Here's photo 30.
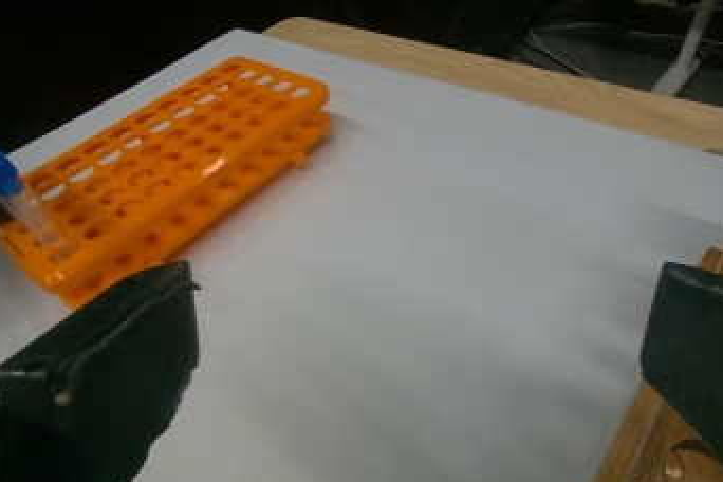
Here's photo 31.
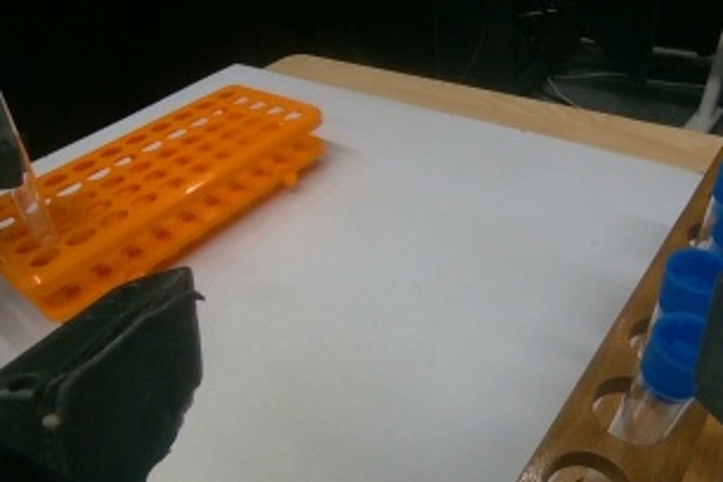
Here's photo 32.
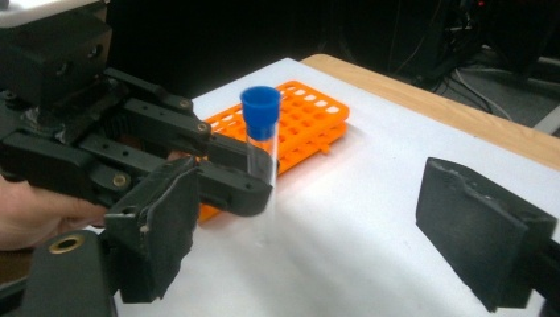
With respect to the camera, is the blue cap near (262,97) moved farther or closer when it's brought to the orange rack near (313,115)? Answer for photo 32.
farther
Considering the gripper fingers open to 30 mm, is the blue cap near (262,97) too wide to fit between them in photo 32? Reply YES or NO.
NO
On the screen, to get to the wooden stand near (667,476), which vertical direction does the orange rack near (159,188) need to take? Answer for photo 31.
down
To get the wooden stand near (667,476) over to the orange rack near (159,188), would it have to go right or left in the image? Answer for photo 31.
left
